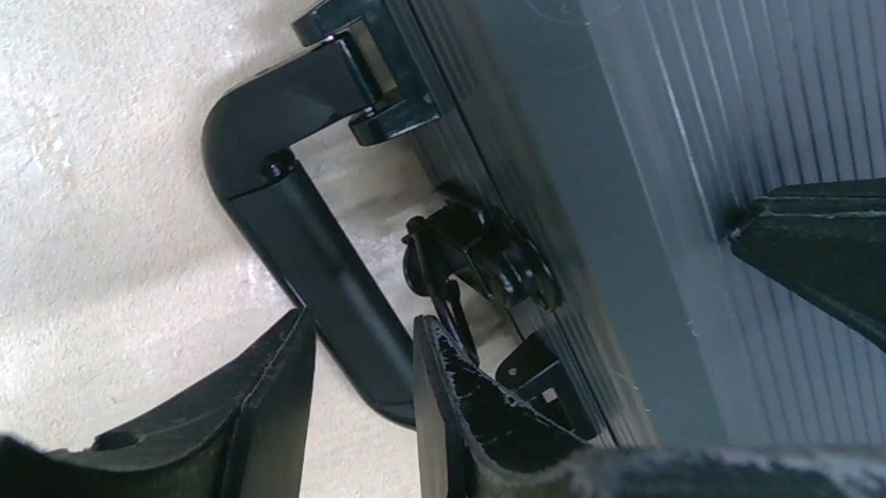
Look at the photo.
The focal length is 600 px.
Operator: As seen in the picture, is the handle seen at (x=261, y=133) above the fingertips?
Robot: yes
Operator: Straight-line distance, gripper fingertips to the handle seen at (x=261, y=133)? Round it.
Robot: approx. 5 centimetres
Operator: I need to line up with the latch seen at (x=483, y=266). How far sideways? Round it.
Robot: right: 3 centimetres
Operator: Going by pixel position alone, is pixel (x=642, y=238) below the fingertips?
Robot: no
